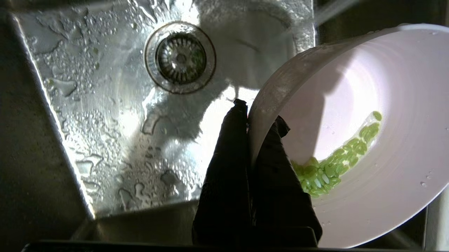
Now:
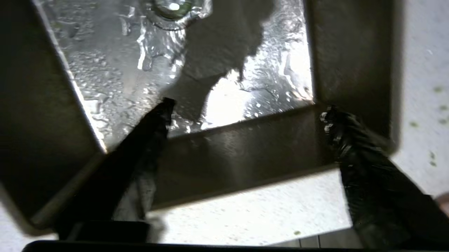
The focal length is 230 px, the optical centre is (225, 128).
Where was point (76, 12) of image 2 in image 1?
[74, 71]
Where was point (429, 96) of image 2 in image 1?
out of view
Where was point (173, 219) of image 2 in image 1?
out of view
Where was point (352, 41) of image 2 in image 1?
hidden
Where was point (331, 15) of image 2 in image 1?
hidden
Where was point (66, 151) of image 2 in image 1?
[48, 226]
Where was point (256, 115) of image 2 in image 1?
hidden
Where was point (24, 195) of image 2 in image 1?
out of view
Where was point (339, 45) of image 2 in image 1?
hidden
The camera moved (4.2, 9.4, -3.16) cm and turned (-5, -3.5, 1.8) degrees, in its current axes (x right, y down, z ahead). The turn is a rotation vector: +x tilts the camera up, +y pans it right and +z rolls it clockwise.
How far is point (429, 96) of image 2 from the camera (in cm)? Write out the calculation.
Same point in image 1: out of view, so can't triangulate
Depth by eye ≈ 28.0 cm
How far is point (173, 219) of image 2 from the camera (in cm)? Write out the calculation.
Same point in image 1: out of view, so can't triangulate
Depth by eye ≈ 30.6 cm
